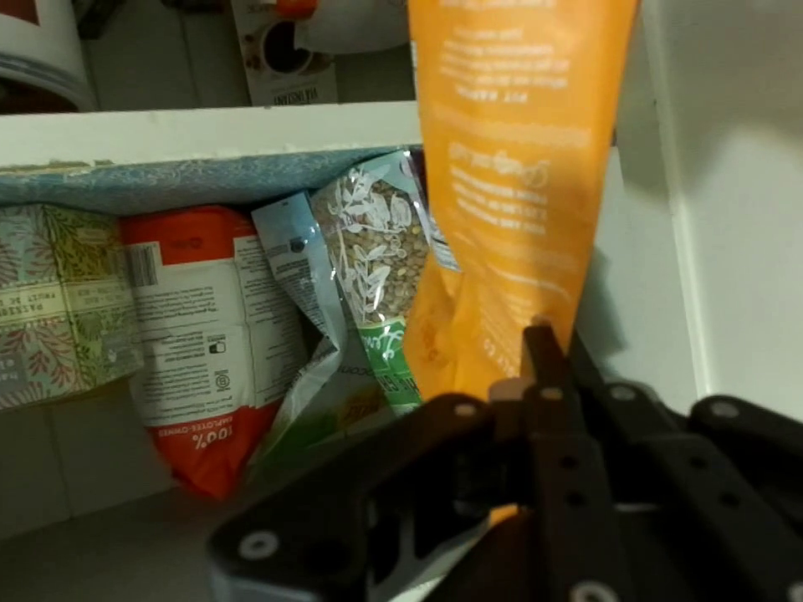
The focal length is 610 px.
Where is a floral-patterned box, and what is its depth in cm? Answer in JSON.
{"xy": [16, 318], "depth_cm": 28.4}
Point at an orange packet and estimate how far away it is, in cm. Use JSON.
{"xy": [521, 57], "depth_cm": 13.9}
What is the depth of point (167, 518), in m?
0.460
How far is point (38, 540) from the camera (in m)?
0.463
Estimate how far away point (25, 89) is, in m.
0.276
